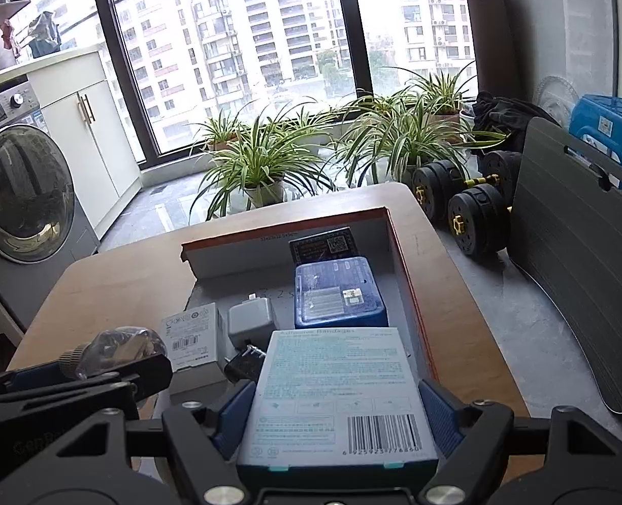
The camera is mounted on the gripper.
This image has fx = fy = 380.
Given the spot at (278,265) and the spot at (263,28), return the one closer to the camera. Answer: the spot at (278,265)
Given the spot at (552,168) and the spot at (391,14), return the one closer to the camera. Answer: the spot at (552,168)
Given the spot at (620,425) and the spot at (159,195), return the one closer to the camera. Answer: the spot at (620,425)
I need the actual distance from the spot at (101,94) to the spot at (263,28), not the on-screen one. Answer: ~0.87m
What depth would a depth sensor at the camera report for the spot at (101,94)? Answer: ~1.60m
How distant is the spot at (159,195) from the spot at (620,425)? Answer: ~2.02m
